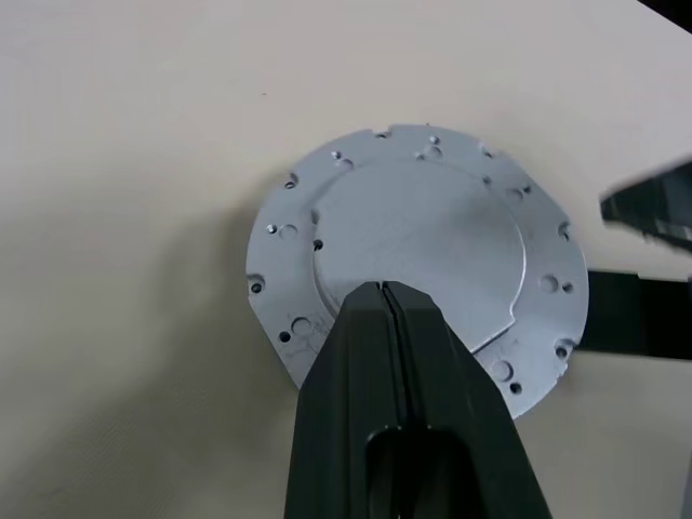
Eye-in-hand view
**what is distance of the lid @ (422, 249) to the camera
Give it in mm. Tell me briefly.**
117 millimeters, roughly.

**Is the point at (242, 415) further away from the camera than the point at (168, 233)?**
No

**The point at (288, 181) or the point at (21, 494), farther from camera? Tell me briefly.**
Probably the point at (288, 181).

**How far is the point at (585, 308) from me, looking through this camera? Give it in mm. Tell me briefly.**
Looks like 115 millimeters.

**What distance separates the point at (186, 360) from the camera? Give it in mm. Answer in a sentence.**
Its depth is about 118 millimeters.

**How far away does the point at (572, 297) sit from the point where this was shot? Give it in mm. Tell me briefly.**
Roughly 116 millimeters from the viewpoint.

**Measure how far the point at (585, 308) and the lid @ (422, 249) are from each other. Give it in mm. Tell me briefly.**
47 millimeters

